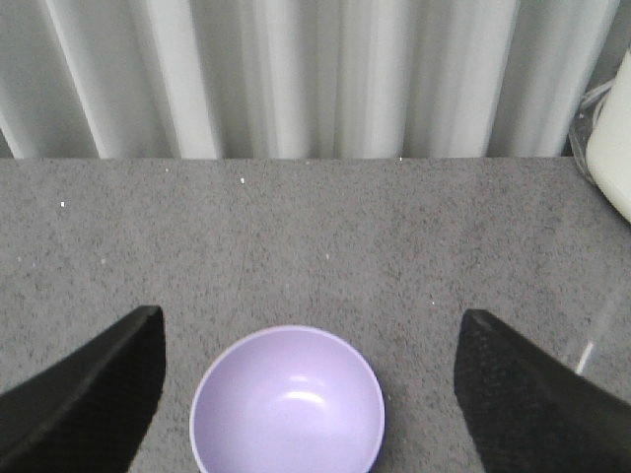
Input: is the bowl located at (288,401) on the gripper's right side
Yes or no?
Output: no
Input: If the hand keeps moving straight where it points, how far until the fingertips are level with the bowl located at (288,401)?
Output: 21.4 cm
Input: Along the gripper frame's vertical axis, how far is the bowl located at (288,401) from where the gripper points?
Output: 20.4 cm down
